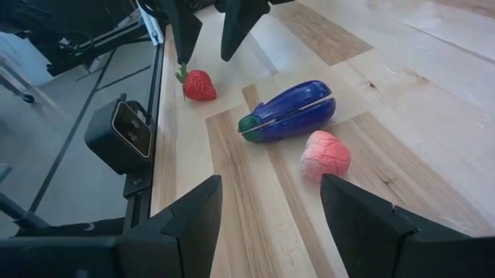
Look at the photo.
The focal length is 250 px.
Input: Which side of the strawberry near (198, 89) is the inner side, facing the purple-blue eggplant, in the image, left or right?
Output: right
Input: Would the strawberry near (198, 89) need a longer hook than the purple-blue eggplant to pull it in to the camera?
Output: yes
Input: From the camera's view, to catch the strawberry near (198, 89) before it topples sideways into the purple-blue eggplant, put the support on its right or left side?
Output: right
